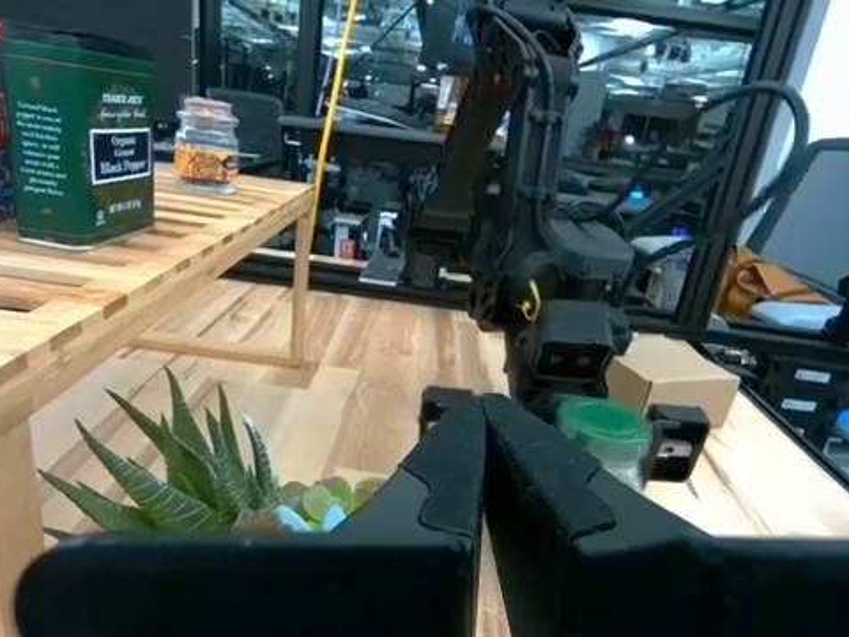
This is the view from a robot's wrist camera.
Would the plant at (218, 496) have a bigger row number than the jar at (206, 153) in an image array where row 0 is the top?
Answer: yes
Suppose a radar at the camera lens pinged once. Would the echo off the plant arrive after the echo off the jar?
Answer: no
Could the gripper sweep through the whole left half of the photo and hit the plant?
Answer: yes
With columns numbered from the left edge, is the column shift that would bring the plant to the centre negative or positive?
Answer: positive
